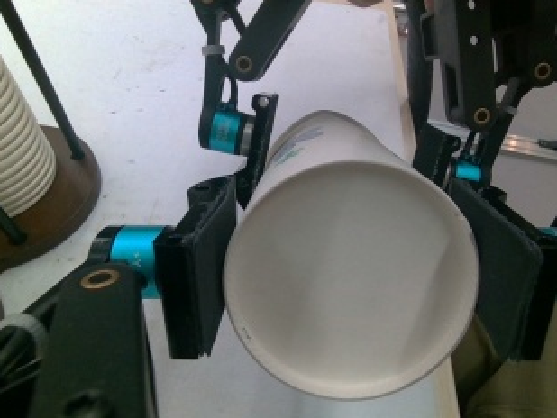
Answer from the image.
Do you know how wide the paper cup at (352,265) is in centimetres? Round it. Digits only.
Answer:
5
